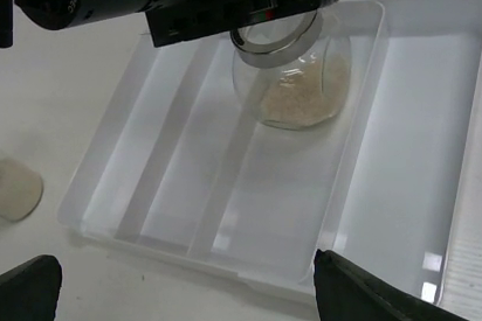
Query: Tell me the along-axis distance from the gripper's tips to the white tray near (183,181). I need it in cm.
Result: 22.4
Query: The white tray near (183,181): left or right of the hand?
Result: left
